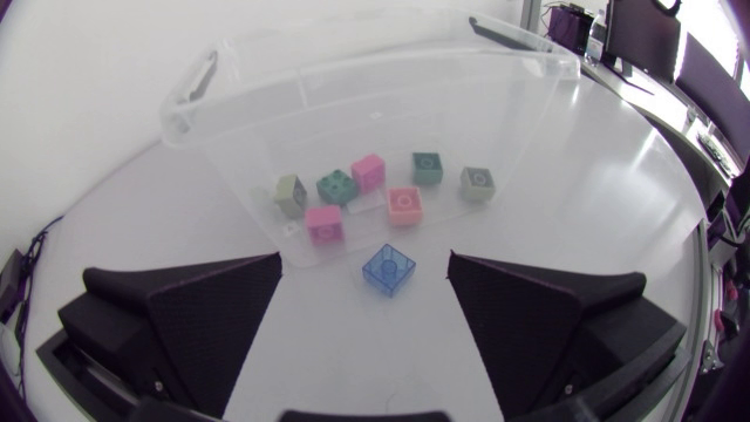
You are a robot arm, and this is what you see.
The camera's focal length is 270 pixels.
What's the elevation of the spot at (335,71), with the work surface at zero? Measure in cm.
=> Its height is 17.7 cm.
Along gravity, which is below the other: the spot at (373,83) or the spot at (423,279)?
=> It's the spot at (423,279).
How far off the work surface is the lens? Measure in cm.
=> The camera is at 21.6 cm.
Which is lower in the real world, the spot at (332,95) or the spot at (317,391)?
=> It's the spot at (317,391).
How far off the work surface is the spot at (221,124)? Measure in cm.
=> It's 16.9 cm up.
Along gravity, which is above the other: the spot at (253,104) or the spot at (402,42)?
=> It's the spot at (253,104).
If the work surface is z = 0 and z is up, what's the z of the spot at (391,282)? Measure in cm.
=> It's 2.1 cm up.
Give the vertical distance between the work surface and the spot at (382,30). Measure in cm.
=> It's 15.2 cm up.
